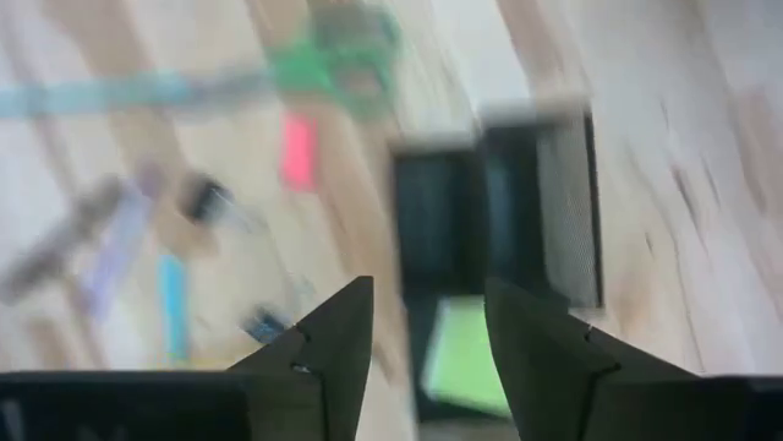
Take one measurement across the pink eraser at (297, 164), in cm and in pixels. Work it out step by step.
True size ~ 5.6 cm
Edges: (297, 190), (299, 117)
Size in pixels = sqrt((299 - 297)**2 + (190 - 117)**2) = 73 px
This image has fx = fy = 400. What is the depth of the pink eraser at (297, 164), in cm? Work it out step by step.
Depth = focal length * true size / size in pixels = 400 * 5.6 / 73 = 30.7 cm
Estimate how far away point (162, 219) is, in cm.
31.0
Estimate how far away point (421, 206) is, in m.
0.293
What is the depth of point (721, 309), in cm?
29.1
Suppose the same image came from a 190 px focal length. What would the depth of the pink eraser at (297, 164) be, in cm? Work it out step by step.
Depth = focal length * true size / size in pixels = 190 * 5.6 / 73 = 14.6 cm
